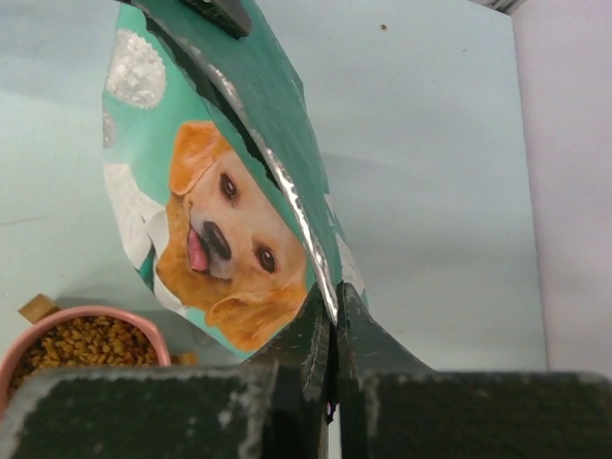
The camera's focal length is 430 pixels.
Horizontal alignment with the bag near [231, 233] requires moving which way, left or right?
Left
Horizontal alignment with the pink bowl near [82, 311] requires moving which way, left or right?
Left
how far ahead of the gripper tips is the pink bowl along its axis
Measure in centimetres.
9.6cm
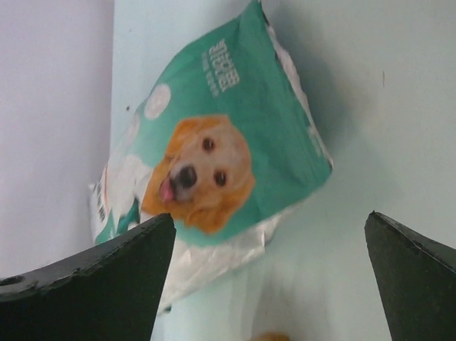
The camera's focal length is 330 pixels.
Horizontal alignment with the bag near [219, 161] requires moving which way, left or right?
Left
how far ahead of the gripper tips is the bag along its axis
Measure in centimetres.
12.2cm
